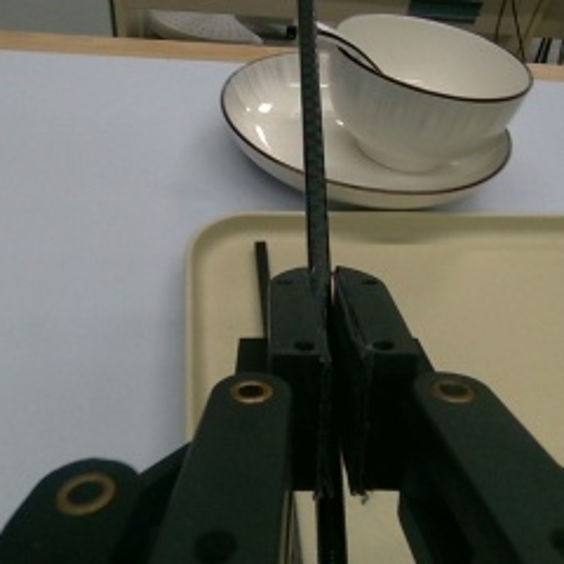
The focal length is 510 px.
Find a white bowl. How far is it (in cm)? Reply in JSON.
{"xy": [424, 111], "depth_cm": 25.6}
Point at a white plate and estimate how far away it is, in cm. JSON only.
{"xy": [262, 90], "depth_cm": 35.0}
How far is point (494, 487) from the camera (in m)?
0.05
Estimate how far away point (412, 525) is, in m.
0.07
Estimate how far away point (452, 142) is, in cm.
27.1
